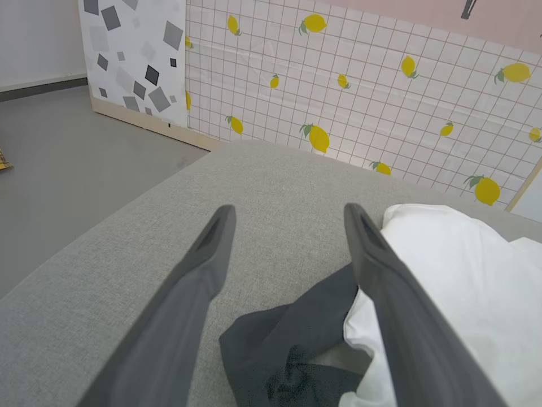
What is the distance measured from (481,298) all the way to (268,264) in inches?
8.21

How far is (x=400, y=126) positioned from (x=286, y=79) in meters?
0.410

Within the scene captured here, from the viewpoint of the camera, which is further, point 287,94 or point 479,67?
point 287,94

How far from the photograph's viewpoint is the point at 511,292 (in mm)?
264

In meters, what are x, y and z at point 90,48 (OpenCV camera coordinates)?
(-0.765, -0.657, 1.138)

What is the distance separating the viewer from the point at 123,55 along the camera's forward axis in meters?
1.105

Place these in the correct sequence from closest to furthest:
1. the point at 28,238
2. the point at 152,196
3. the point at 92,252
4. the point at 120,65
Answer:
the point at 92,252 < the point at 152,196 < the point at 28,238 < the point at 120,65

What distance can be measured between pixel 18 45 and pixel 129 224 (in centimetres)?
164.1

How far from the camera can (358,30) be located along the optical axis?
2.560ft

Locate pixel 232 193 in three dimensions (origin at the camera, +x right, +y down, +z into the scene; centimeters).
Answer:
(-5.0, -1.4, 36.1)

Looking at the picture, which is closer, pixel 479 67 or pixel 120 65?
pixel 479 67

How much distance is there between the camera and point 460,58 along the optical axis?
2.384 ft

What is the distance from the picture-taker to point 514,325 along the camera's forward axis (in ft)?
0.786

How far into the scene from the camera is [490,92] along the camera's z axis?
741 millimetres

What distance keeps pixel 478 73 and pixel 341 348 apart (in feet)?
2.896

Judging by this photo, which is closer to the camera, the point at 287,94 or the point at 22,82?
the point at 287,94

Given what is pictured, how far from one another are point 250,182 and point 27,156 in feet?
3.506

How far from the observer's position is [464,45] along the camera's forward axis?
0.709 meters

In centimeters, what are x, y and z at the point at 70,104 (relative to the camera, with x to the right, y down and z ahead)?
(-103.1, -50.9, 140.6)

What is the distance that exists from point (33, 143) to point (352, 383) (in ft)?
4.488

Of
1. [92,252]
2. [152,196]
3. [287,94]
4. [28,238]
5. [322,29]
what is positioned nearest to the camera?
[92,252]

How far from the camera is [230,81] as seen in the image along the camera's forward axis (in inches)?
39.48

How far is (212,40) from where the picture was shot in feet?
3.113
